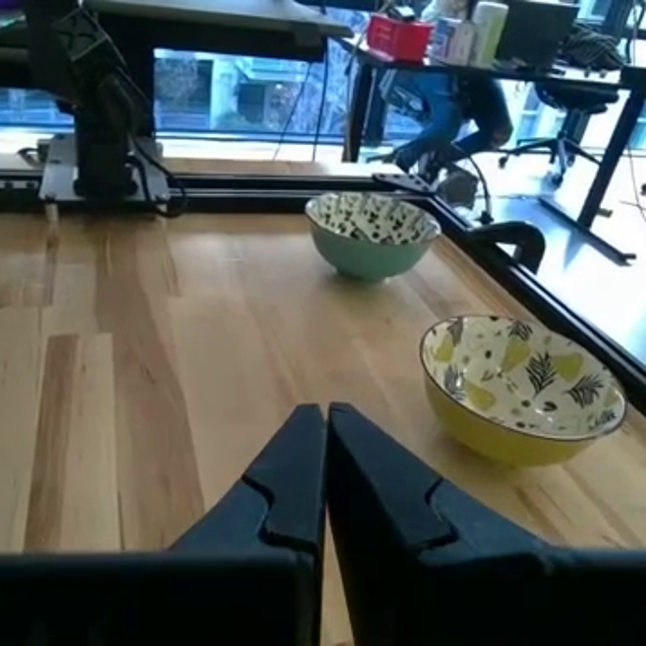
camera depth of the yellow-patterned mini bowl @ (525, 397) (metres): 0.393
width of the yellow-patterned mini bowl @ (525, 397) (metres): 0.119
